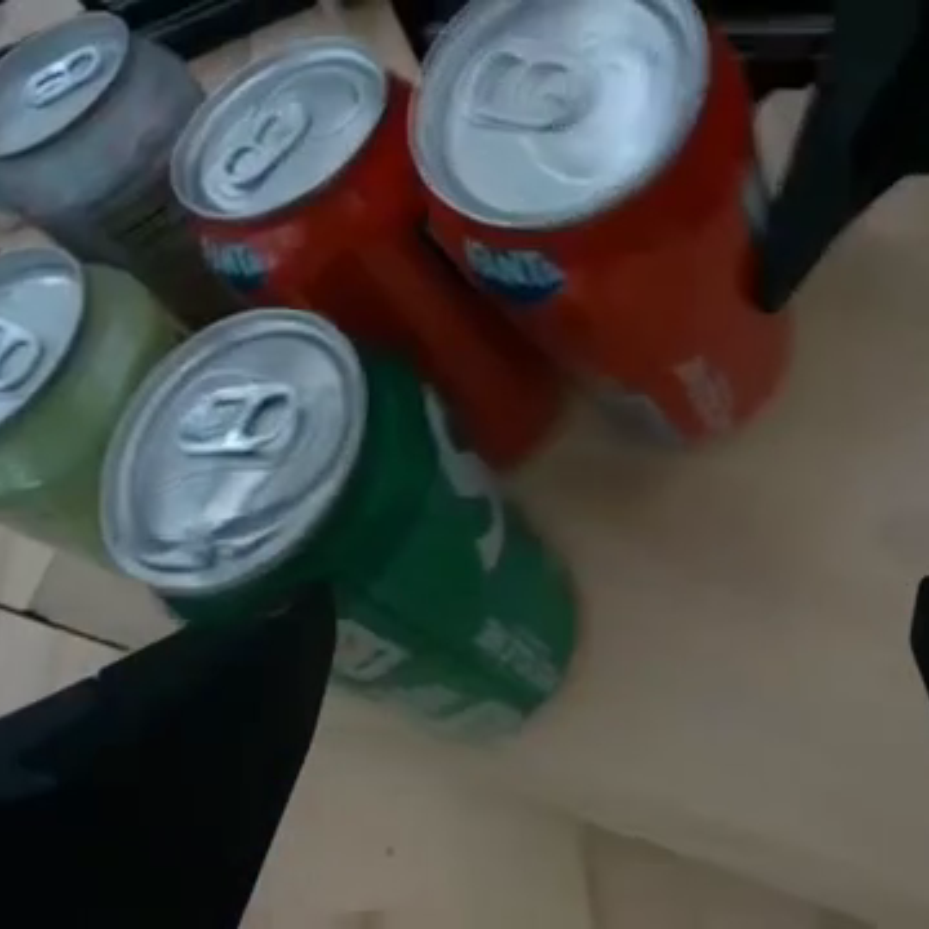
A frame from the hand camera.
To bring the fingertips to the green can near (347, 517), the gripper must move 4 centimeters left, 0 centimeters up and 3 centimeters forward.
